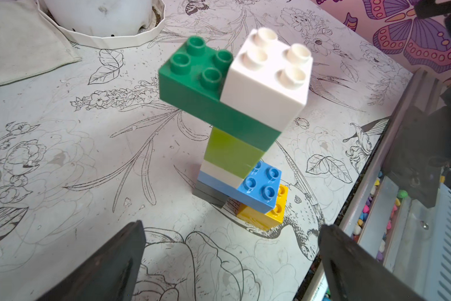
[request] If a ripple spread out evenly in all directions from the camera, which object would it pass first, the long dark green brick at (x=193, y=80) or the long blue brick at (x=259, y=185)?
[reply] the long dark green brick
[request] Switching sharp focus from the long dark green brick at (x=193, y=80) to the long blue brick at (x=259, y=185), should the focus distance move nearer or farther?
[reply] farther
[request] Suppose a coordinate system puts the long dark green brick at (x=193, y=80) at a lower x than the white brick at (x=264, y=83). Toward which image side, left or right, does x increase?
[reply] right
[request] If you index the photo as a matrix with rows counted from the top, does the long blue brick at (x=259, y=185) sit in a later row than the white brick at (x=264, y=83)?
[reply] yes
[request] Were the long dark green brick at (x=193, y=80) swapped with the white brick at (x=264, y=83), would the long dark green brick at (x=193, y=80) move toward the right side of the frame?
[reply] yes
